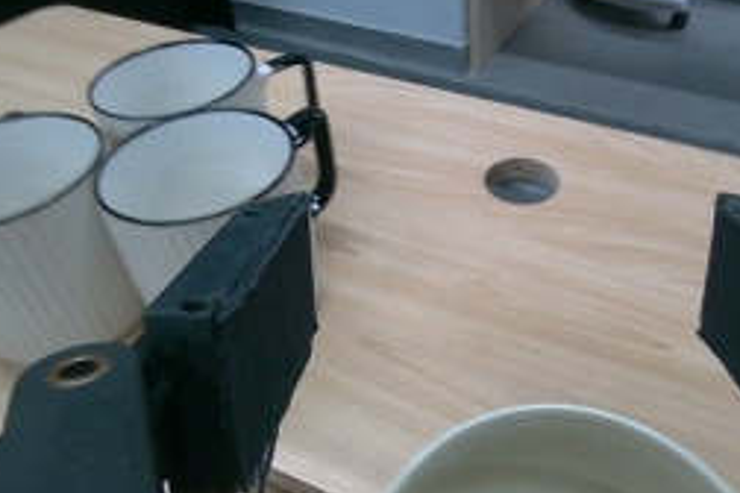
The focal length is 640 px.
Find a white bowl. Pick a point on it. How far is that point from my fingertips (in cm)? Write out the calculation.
Where the fingertips would meet: pixel (506, 230), depth ~ 11.2 cm
White bowl: pixel (538, 465), depth ~ 22.4 cm
Ahead = object depth - fingertip depth = 22.4 - 11.2 = 11.2 cm
Right of the fingertips ~ 2.0 cm
Down from the fingertips ~ 8.9 cm
Total distance = sqrt(ahead**2 + right**2 + down**2) = sqrt(11.2**2 + 2.0**2 + 8.9**2) = 14.4 cm
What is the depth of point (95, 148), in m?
0.30
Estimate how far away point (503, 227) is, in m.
0.39
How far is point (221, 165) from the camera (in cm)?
32.0
